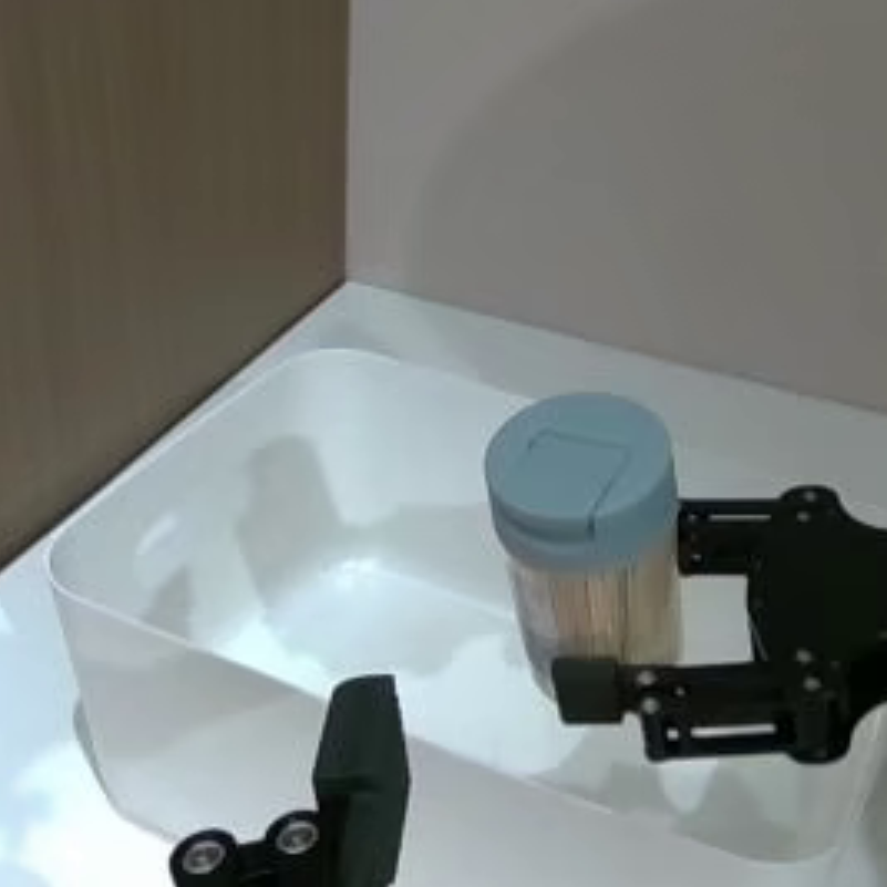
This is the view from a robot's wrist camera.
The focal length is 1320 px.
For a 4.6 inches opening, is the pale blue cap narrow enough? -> yes
